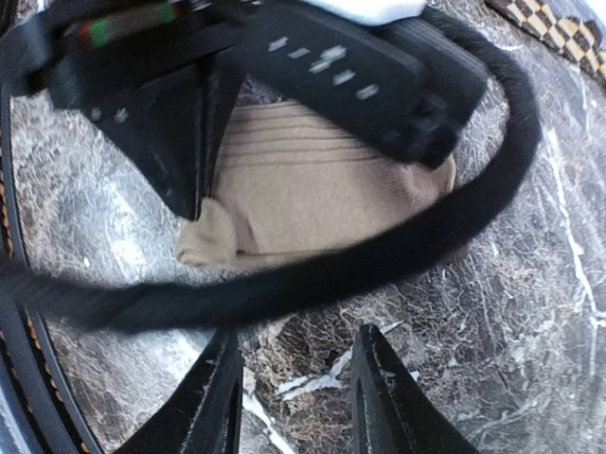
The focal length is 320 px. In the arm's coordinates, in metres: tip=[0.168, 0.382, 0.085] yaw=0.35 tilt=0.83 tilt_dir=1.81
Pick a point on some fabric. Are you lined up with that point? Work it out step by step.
Fabric: pixel (301, 189)
Spot straight below the gripper: (279, 322)
Error right in the image ≈ 0.010 m
Error up in the image ≈ 0.066 m
Image right, in the arm's axes = (cos(yaw), sin(yaw)) = (cos(0.35), sin(0.35)) = (0.939, 0.343)
Image up, in the arm's axes = (-sin(yaw), cos(yaw)) = (-0.343, 0.939)
Move = error right * image right + error up * image up = 0.010 * (0.939, 0.343) + 0.066 * (-0.343, 0.939) = (-0.013, 0.065) m
Goal = tip + move = (0.168, 0.382) + (-0.013, 0.065) = (0.155, 0.447) m
Length of the move = sqrt((-0.013)^2 + 0.065^2) = 0.066 m
Lined up (within 0.02 m)? 0.066 >= 0.02, so no
